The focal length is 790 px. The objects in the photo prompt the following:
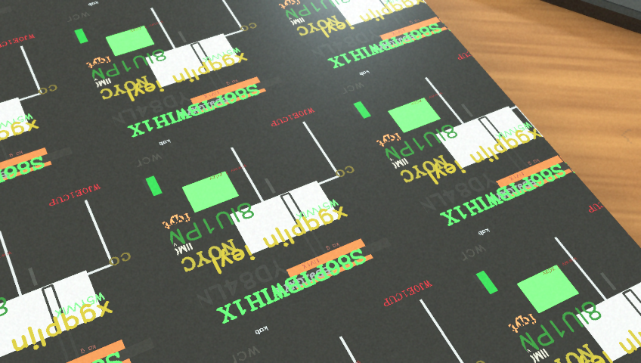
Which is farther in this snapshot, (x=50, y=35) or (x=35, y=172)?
(x=50, y=35)

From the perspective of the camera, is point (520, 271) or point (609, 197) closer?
point (520, 271)

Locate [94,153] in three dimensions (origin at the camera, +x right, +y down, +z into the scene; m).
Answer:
(-0.061, -0.008, 0.211)

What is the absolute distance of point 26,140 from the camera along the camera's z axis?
21.3 cm

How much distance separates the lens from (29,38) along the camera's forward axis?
0.776 feet

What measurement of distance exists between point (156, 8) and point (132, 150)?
0.188ft

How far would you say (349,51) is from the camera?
23.9 centimetres

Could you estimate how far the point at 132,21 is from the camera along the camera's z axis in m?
0.243

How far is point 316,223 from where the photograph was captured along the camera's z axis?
0.201 metres

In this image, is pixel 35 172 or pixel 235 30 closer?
pixel 35 172

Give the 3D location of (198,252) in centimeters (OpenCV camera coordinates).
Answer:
(-3.0, 1.7, 19.4)

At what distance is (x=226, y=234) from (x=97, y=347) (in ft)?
0.134

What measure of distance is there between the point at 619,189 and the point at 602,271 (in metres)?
0.042

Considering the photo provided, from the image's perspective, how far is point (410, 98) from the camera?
0.750 ft

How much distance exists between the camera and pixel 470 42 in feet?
0.866

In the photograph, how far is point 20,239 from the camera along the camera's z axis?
0.194 meters

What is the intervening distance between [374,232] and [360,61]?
6.1 cm

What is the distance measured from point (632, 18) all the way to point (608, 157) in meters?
0.059

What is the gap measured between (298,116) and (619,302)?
0.097 metres

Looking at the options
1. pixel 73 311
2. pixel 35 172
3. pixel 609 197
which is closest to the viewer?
pixel 73 311

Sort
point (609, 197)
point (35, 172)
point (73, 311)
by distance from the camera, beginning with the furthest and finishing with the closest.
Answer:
point (609, 197) > point (35, 172) > point (73, 311)

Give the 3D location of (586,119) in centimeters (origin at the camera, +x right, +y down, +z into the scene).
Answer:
(8.3, -1.9, 24.5)

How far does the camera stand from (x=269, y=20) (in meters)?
0.246
